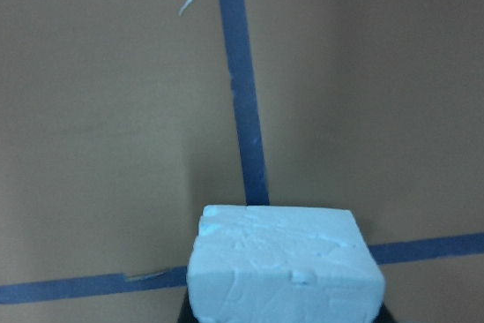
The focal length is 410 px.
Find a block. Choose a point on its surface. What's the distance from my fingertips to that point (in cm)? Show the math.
Where the fingertips would meet: at (277, 300), depth ≈ 16.0 cm
Block: at (285, 280), depth ≈ 12.1 cm
Forward = object depth − fingertip depth = 12.1 − 16.0 = -3.9 cm
Right of the fingertips ≈ -0.1 cm
Down from the fingertips ≈ -2.0 cm
Total distance = √(forward² + right² + down²) = √((-3.9)² + (-0.1)² + (-2.0)²) = 4.4 cm
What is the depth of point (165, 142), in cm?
17.3
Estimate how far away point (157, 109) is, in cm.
17.0
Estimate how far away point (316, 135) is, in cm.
17.1
